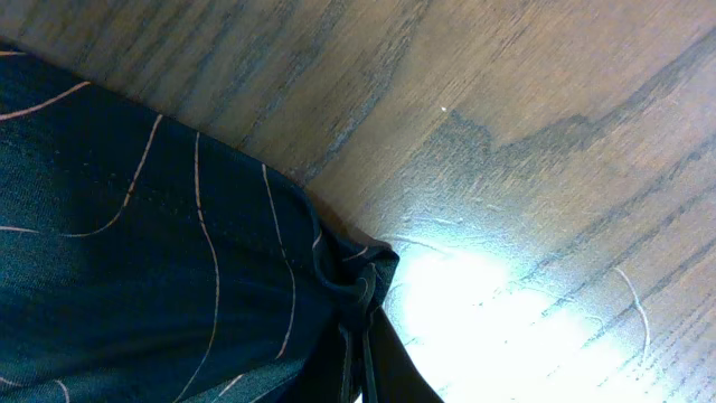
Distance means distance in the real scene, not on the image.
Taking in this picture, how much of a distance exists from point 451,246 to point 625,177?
5.2 centimetres

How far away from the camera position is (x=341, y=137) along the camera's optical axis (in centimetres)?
8.8

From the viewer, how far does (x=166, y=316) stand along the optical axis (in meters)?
0.09

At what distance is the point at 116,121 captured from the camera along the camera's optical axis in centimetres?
8.2

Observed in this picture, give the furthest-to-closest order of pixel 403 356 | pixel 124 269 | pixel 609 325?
pixel 609 325 → pixel 124 269 → pixel 403 356

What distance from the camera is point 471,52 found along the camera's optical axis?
87 mm

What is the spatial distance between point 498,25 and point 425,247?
2.27 inches

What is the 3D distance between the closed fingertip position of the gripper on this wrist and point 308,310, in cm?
1.3

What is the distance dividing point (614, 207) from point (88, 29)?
5.40 inches

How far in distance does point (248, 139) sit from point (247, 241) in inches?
0.99

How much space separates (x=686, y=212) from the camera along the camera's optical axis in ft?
0.34

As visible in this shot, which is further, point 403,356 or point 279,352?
point 279,352

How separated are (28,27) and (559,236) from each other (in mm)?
136

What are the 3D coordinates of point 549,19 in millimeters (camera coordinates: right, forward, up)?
(47, 87, 44)

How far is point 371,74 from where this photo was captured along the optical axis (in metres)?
0.09

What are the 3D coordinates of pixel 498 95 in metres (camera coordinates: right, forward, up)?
(0.036, 0.090, 0.026)

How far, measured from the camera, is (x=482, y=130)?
0.300 ft

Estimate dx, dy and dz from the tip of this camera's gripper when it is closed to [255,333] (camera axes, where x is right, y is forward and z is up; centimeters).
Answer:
(-2.6, 0.0, 0.0)

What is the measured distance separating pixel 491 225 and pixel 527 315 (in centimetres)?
3.0

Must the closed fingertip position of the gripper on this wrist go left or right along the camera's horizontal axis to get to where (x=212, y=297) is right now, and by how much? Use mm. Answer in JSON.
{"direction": "left", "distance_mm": 36}

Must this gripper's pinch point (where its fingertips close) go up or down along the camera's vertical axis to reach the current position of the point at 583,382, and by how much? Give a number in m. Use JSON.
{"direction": "down", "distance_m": 0.022}

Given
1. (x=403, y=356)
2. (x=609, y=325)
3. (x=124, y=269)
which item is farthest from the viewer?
(x=609, y=325)

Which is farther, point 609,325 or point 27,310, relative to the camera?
point 609,325

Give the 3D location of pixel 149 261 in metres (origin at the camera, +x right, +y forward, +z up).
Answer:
(-0.050, 0.088, -0.015)

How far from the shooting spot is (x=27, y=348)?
8.8cm

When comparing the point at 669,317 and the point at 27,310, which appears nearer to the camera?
the point at 27,310

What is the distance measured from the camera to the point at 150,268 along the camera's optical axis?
88 millimetres
